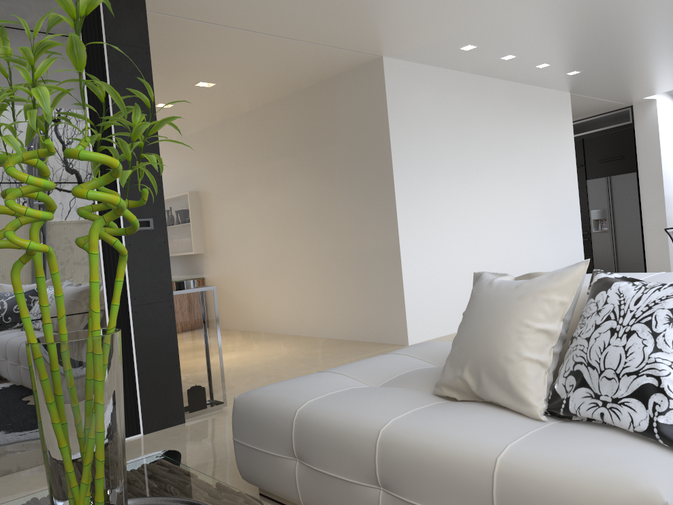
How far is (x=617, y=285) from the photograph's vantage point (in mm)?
1943

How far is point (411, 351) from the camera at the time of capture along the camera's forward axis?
3187mm

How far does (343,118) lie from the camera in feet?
21.4

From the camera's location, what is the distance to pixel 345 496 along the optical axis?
2.14 meters

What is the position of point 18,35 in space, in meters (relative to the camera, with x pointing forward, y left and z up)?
(3.42, 1.81, 1.23)

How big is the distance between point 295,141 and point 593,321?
5.63 metres

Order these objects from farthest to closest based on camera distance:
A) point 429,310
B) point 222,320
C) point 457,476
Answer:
point 222,320 → point 429,310 → point 457,476

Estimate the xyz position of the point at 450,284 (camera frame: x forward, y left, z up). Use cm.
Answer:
(656, -124, -35)

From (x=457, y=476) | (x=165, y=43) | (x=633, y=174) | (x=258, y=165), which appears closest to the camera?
(x=457, y=476)

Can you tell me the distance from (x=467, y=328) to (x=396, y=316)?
3950 mm

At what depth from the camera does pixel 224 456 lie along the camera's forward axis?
327 centimetres

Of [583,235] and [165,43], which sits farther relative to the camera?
[583,235]

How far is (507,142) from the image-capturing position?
742 cm

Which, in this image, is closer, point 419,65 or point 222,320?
point 419,65

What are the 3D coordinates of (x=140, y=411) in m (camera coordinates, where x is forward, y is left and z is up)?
(3.79, 1.23, -1.00)

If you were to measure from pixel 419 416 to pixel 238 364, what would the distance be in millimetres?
4056

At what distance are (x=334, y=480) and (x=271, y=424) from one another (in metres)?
0.40

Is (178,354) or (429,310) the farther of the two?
(429,310)

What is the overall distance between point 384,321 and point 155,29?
3.49 meters

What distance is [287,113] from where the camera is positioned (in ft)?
23.8

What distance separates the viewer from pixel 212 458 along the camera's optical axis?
324cm

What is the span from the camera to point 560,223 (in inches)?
322

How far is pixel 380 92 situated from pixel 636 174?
19.7 ft
